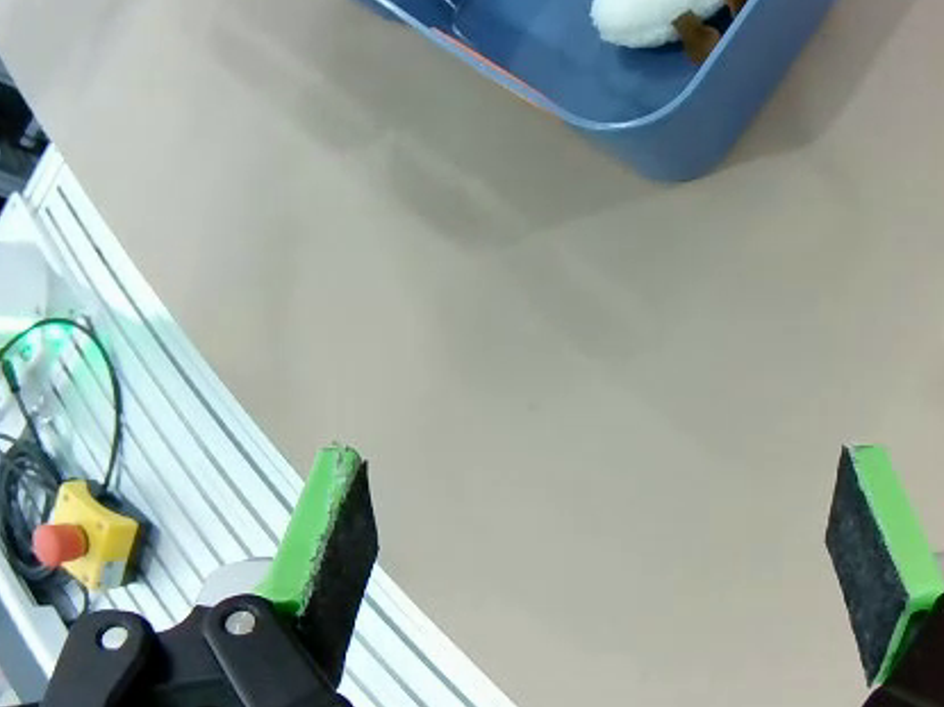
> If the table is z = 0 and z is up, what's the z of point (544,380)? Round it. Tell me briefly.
Its height is 0.00 m.
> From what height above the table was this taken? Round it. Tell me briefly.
It's 0.38 m up.
